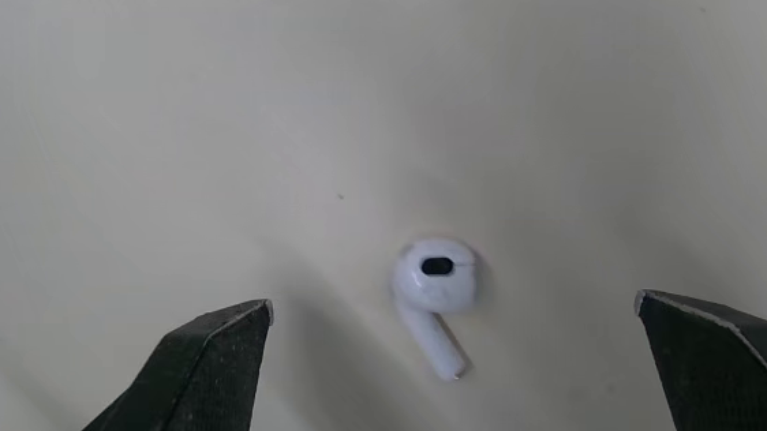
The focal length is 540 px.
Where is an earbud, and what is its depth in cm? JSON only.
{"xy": [433, 274], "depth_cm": 11.7}
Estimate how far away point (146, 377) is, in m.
0.066
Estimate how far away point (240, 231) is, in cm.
11.9
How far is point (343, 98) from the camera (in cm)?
11.3
